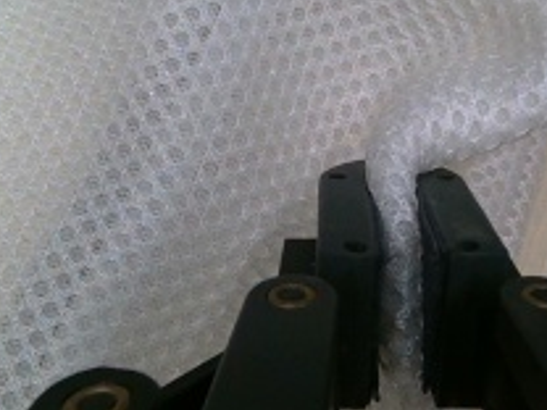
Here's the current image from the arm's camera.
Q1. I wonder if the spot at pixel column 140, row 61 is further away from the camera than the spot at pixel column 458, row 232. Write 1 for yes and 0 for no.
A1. 1

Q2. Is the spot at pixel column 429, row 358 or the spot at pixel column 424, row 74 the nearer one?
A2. the spot at pixel column 429, row 358

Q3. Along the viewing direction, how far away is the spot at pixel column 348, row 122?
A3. 0.115 m

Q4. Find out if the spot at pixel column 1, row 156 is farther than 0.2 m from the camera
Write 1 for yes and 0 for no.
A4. 0

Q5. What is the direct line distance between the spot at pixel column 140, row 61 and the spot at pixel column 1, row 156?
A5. 0.032 m

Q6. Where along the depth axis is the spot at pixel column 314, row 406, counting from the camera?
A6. 0.056 m

